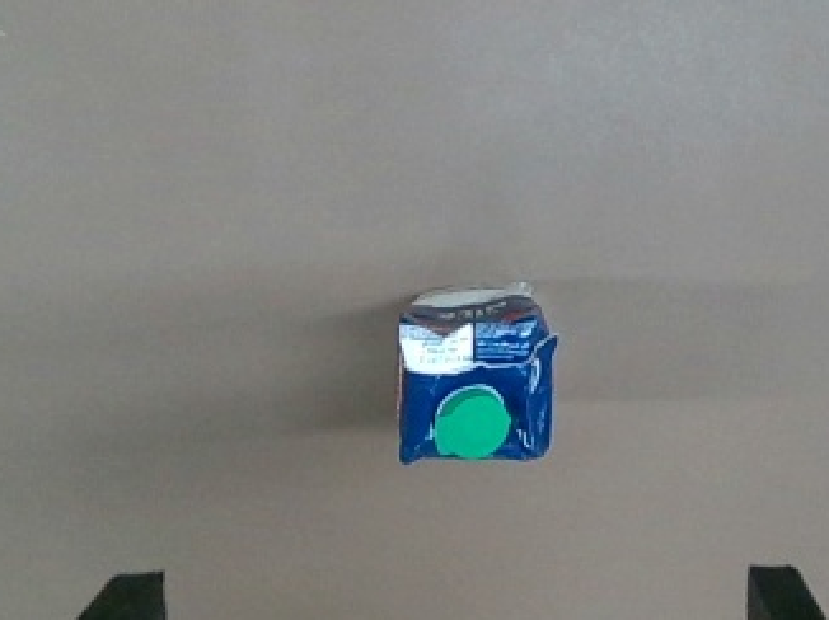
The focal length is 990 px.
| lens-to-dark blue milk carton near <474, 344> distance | 44cm |
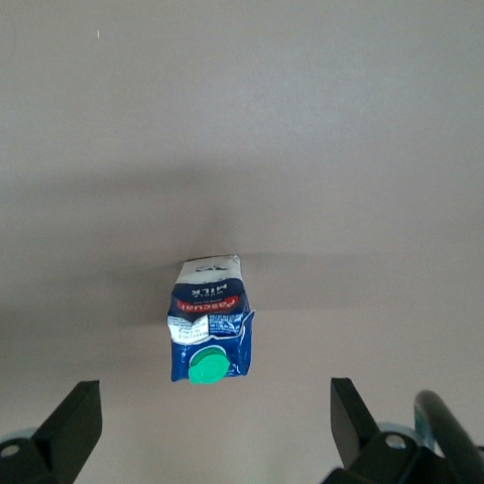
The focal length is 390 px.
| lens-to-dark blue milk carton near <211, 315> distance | 32cm |
